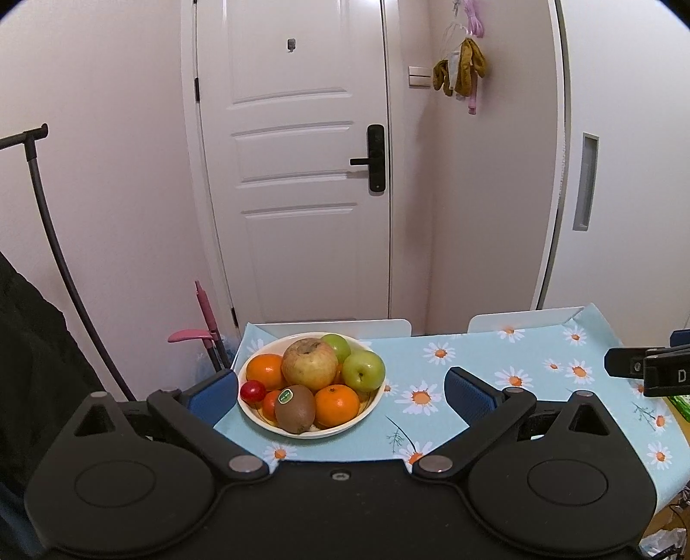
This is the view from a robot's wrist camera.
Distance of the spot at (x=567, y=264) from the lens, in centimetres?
54.5 centimetres

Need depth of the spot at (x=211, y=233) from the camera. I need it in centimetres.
132.0 centimetres

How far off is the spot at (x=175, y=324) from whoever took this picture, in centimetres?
107.5 centimetres

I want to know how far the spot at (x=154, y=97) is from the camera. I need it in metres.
0.813 metres

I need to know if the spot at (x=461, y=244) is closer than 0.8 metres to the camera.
no

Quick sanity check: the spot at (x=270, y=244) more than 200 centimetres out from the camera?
no

